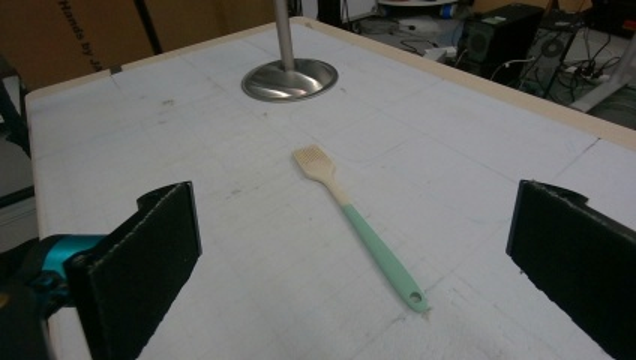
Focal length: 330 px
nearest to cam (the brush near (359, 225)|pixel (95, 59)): brush near (359, 225)
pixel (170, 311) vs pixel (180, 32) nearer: pixel (170, 311)
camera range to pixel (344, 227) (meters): 0.28
